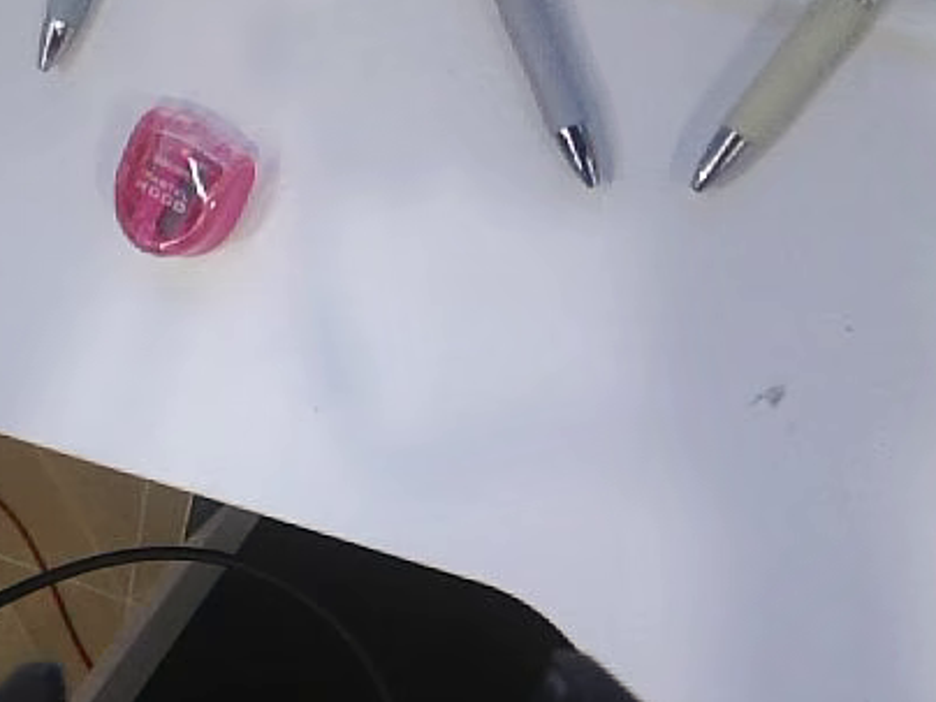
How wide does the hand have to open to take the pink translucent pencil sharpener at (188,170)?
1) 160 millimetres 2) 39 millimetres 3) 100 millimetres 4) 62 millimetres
2
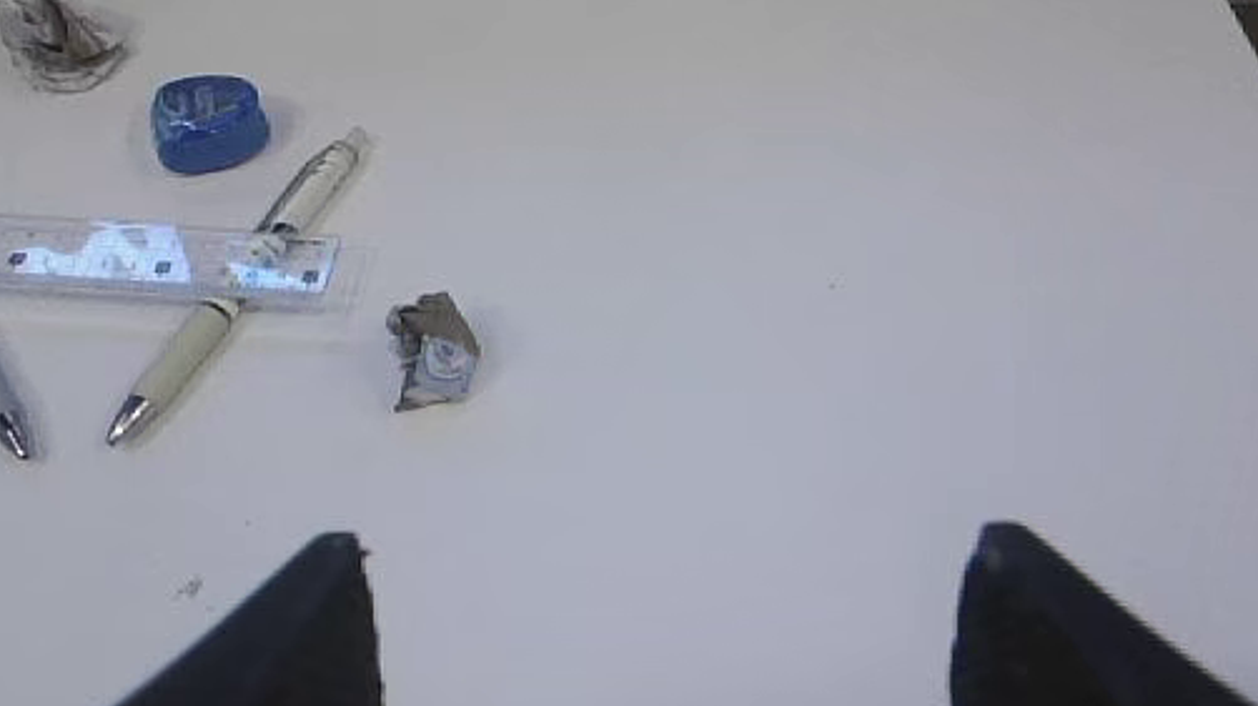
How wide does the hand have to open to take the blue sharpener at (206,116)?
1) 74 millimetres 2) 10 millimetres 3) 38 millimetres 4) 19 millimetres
3
